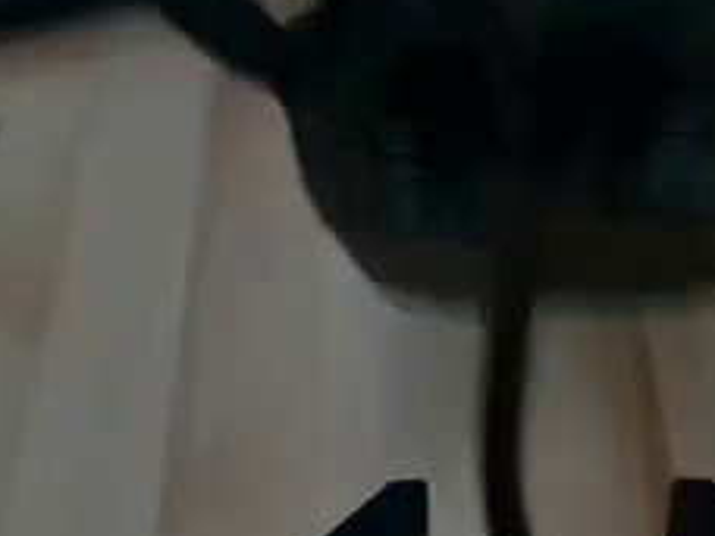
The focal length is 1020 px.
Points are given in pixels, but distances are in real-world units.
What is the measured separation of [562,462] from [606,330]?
1.65 inches

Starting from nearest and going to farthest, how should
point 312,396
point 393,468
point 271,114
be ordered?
1. point 393,468
2. point 312,396
3. point 271,114

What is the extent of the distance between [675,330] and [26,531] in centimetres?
18.9

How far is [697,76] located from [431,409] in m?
0.18

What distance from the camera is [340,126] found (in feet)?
0.40

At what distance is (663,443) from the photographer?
0.828ft

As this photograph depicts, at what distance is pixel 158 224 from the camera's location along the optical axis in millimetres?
352

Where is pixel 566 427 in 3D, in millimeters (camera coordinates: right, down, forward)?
(55, 42, 263)

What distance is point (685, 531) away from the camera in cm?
9.3

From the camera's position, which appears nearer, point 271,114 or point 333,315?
point 333,315

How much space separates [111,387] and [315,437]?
7.0cm

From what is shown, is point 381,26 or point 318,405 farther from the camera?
point 318,405

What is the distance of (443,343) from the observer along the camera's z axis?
0.953 feet

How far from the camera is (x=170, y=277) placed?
0.34 metres

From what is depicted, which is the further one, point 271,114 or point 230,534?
point 271,114

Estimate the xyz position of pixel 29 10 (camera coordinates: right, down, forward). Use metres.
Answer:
(-0.133, -0.104, 0.440)

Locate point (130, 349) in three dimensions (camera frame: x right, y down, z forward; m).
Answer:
(-0.069, 0.026, 0.320)

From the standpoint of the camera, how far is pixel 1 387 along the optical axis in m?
0.33

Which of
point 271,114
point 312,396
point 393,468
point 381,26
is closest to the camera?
point 381,26

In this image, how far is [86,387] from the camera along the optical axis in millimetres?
316

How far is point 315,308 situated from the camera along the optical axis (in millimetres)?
311

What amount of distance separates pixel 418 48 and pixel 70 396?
0.771ft

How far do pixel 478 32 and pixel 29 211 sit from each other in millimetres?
297
